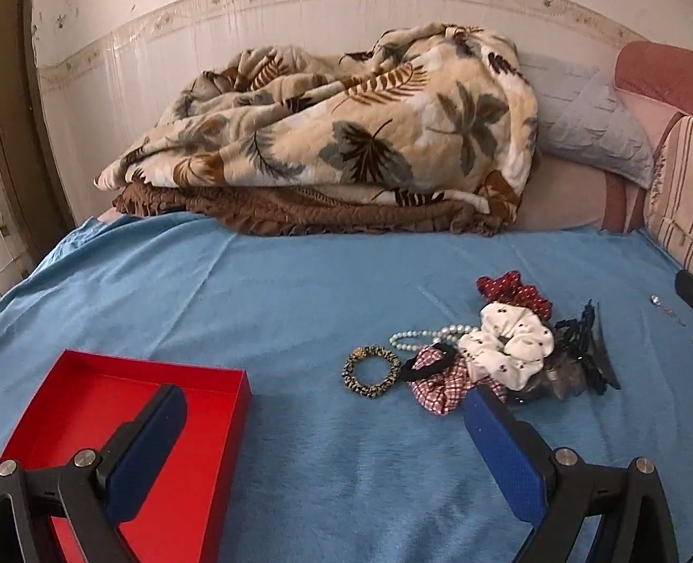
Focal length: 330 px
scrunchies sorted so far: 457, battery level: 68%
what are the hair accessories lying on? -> they're lying on a blue sheet spread over what looks like a bed.
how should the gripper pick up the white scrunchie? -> pinch a fold of the fabric gently and lift slowly so it doesn't drag the things around it.
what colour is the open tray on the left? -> the open tray is red.
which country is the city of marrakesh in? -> morocco
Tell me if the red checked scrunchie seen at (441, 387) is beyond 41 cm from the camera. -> no
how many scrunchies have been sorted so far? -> 457 scrunchies have been sorted so far.
